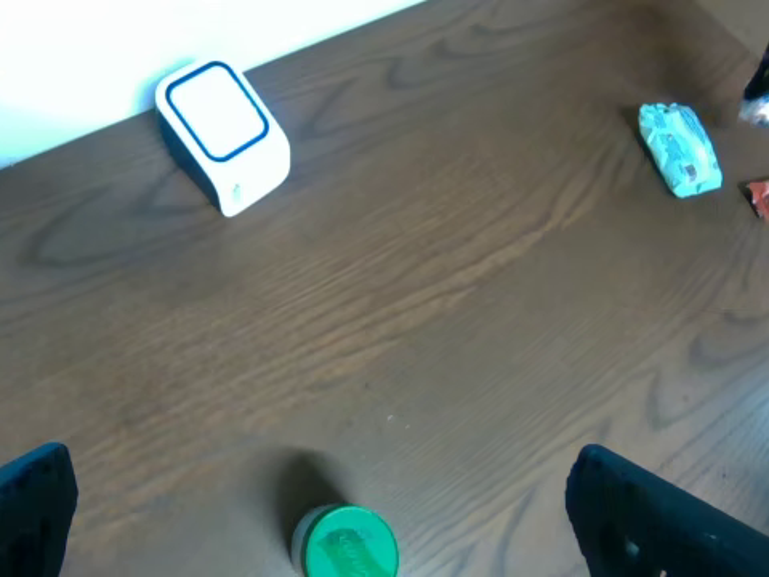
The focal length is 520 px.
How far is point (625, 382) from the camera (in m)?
0.53
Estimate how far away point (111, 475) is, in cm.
42.4
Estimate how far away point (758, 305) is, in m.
0.60
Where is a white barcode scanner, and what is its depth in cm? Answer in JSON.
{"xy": [223, 133], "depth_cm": 48.0}
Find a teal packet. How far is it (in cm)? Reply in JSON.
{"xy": [675, 137], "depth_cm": 62.8}
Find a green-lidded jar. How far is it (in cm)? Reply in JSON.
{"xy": [343, 539], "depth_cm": 35.7}
